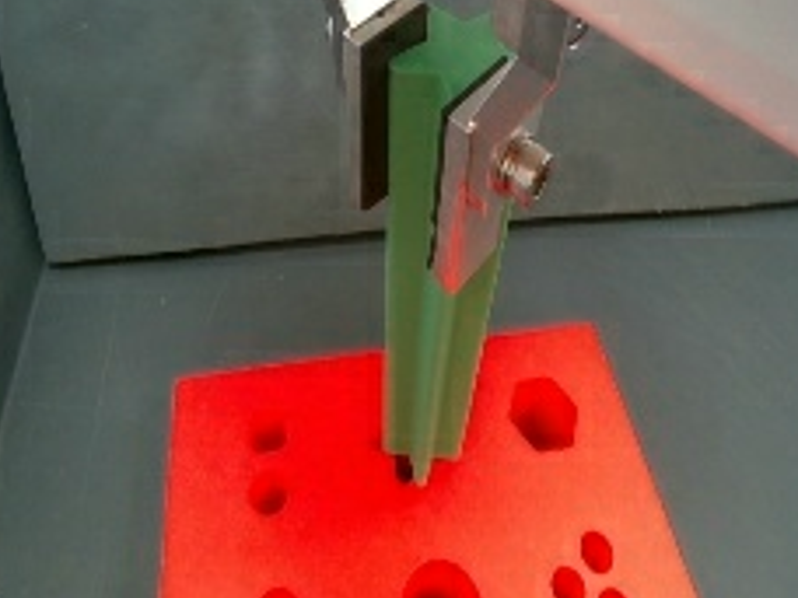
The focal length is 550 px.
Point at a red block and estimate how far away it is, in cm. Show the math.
Position in the image: (551, 550)
Edges: (166, 547), (677, 547)
Span in the image = 677 - 166 = 511 px
True span: about 23.1 cm
Distance = focal length * true span / span in the image = 550 * 23.1 / 511 = 24.9 cm
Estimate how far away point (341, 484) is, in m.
0.260
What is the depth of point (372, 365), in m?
0.293
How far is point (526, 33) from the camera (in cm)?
10.7
